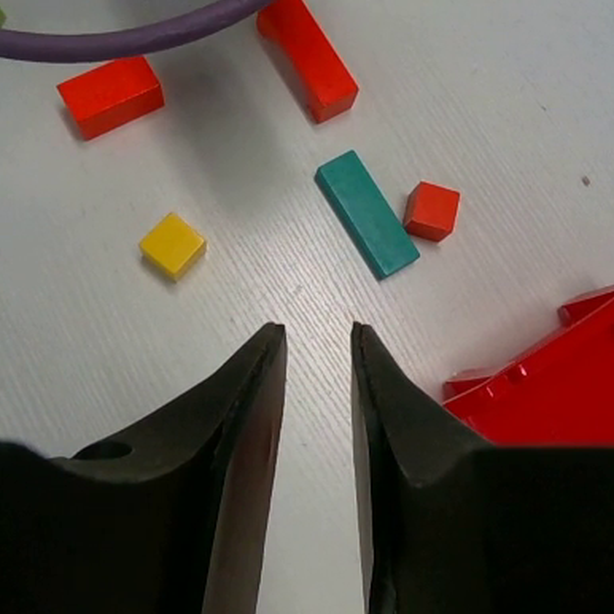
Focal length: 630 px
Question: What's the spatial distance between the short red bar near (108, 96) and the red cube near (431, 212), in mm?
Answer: 189 mm

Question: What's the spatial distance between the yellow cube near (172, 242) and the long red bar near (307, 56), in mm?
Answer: 134 mm

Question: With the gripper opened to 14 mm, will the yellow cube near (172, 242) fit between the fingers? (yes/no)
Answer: no

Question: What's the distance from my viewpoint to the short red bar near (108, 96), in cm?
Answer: 33.6 cm

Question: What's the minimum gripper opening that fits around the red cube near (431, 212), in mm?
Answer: 32 mm

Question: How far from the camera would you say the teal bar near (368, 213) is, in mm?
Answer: 360 mm

